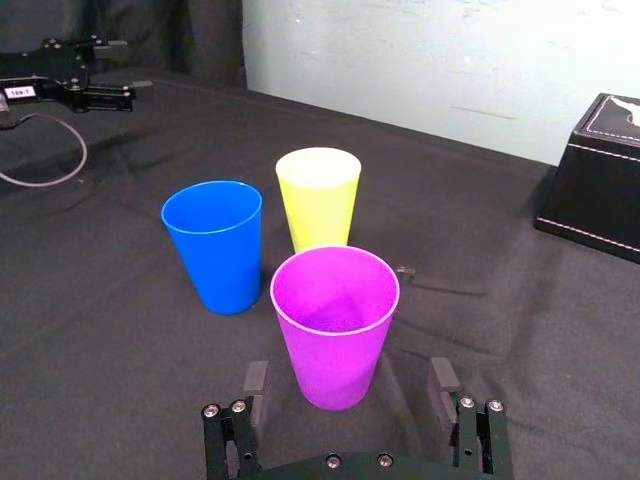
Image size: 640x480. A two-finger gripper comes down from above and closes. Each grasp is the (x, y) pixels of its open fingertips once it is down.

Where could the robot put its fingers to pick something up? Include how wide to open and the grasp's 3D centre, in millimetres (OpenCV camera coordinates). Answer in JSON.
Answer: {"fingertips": [[255, 322], [412, 325]], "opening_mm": 86, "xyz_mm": [5, 43, 215]}

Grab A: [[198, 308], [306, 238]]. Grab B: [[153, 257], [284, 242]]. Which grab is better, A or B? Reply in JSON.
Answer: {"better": "B", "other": "slips"}

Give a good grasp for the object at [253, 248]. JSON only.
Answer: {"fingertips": [[155, 253], [280, 228]]}

